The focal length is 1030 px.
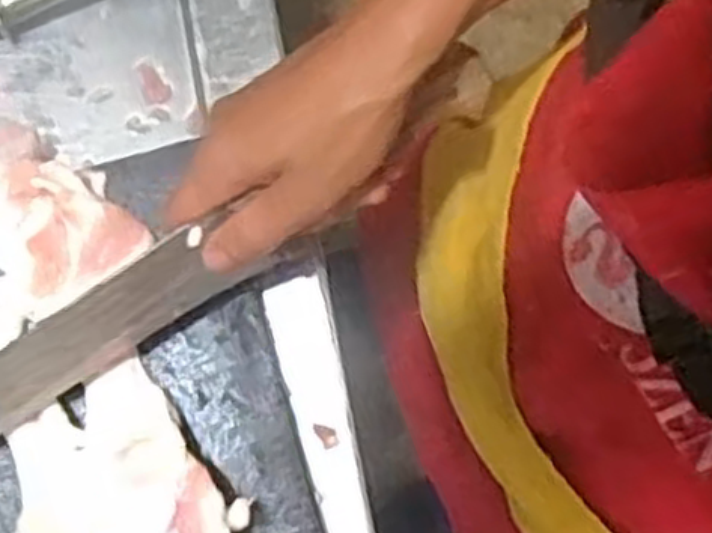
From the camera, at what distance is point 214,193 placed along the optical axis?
1.507 ft

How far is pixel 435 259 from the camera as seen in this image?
2.145ft

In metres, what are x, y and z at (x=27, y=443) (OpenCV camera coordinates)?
(-0.160, 0.087, 0.486)

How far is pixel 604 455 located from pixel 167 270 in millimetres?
218

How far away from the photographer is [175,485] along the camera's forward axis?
0.464m

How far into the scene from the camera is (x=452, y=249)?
629mm

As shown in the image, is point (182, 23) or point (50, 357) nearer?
point (50, 357)

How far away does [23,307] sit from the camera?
50.1 centimetres

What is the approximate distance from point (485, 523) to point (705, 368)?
0.470 meters

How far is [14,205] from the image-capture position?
50.0cm

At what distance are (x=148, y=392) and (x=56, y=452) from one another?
5.3 centimetres

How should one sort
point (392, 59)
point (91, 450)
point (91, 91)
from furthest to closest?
point (91, 91) > point (91, 450) > point (392, 59)

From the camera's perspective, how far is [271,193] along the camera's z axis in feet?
1.474

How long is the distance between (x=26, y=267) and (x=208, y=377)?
0.354 ft

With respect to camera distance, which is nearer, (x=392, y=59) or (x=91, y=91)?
(x=392, y=59)

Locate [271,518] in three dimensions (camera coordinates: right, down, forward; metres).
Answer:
(-0.042, 0.123, 0.507)

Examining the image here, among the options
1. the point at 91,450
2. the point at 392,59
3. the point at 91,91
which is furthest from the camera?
the point at 91,91

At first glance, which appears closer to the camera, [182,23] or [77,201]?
[77,201]

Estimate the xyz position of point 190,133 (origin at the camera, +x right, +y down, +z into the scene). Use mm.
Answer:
(-95, -76, 578)

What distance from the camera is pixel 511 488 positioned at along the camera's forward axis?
61.6cm

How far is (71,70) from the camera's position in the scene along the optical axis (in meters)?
0.579

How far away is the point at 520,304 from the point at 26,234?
0.247m

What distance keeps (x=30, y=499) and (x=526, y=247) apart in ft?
0.876
